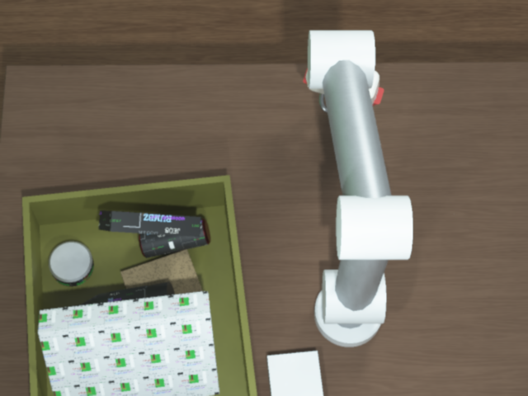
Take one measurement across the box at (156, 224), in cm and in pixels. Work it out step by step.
Physical size: about 18.8 cm
Opposite edges: (99, 220), (200, 227)
Size in pixels = sqrt((200 - 99)^2 + (227 - 220)^2) = 101 px
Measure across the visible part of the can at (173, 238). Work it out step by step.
Physical size: about 13.7 cm
Opposite edges: (140, 247), (208, 230)
Size in pixels = sqrt((208 - 140)^2 + (247 - 230)^2) = 70 px
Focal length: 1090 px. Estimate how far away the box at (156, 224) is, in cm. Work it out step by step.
Depth = focal length * physical size / size in pixels = 1090 * 18.8 / 101 = 202.9 cm
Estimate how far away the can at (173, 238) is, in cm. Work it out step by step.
Depth = focal length * physical size / size in pixels = 1090 * 13.7 / 70 = 213.3 cm
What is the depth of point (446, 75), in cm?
235.4
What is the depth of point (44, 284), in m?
2.145
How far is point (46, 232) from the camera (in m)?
2.189
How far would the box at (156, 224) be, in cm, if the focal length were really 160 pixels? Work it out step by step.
Depth = focal length * physical size / size in pixels = 160 * 18.8 / 101 = 29.8 cm
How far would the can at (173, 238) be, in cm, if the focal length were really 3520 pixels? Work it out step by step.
Depth = focal length * physical size / size in pixels = 3520 * 13.7 / 70 = 688.9 cm
